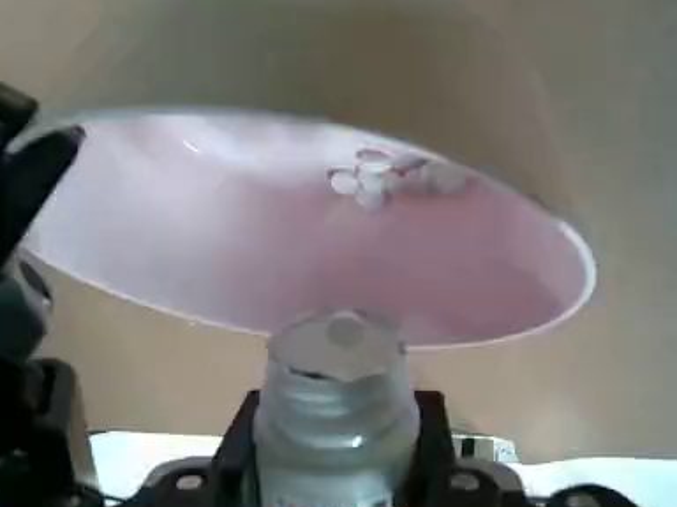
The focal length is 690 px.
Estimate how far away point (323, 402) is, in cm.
11.9
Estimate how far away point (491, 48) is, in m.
0.115
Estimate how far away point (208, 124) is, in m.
0.183
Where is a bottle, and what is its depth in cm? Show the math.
Location: (339, 414)
Edge pixels: (258, 462), (409, 462)
Apparent size = 409 − 258 = 151 px
Actual size ≈ 2.7 cm
Distance = focal length × actual size ÷ apparent size = 690 × 2.7 ÷ 151 = 12.3 cm
